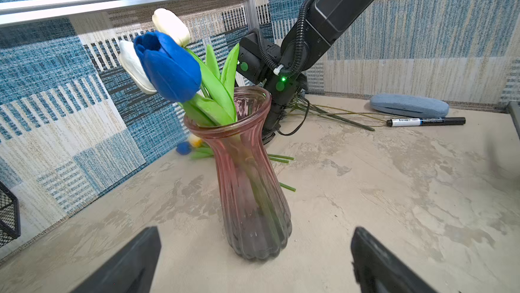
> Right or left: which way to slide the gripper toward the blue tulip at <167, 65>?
left
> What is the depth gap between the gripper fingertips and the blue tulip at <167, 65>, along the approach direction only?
5.8cm
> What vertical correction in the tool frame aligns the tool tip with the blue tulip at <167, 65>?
up by 6.4cm
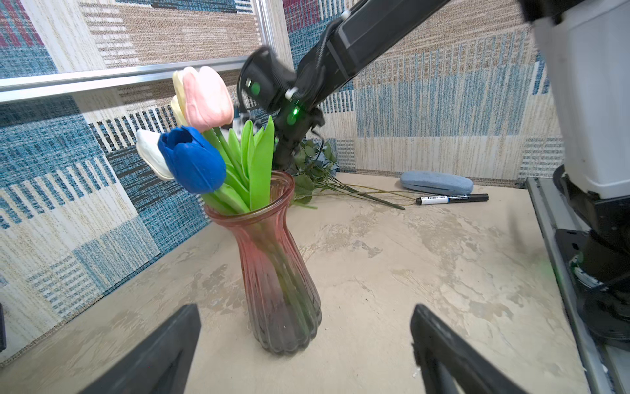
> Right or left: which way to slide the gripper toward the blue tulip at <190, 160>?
left
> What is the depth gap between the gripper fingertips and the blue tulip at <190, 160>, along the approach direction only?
6.8cm
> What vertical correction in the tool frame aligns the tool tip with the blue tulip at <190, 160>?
up by 4.2cm
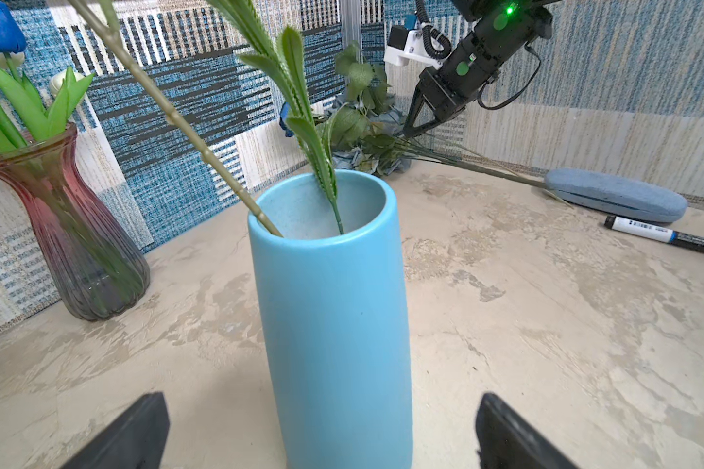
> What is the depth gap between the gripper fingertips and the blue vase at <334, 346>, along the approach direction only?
4.6cm
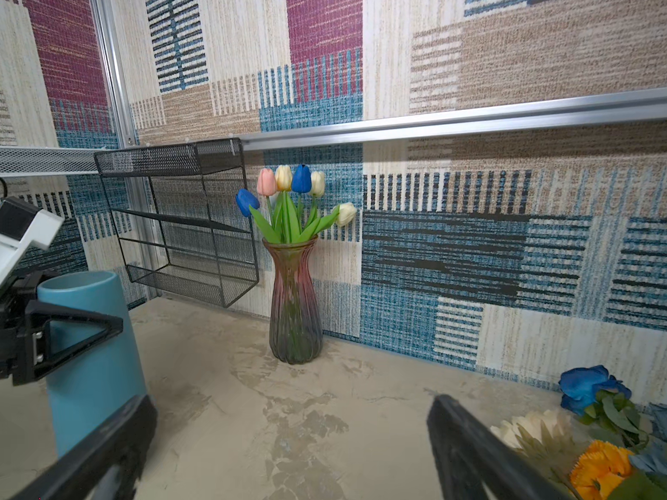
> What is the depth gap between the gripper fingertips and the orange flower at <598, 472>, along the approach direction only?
10.0cm
